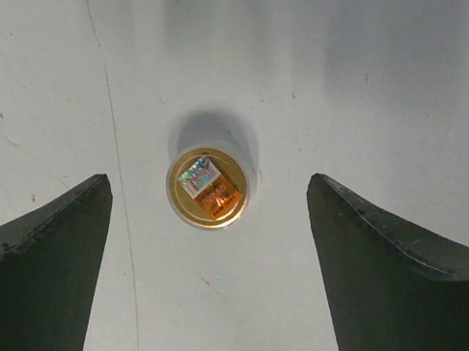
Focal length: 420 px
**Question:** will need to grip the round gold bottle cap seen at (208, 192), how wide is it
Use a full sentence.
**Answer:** The round gold bottle cap seen at (208, 192) has a width of 1.5 inches.

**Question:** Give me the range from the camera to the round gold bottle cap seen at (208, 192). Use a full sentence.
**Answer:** The distance from the camera to the round gold bottle cap seen at (208, 192) is 7.2 inches.

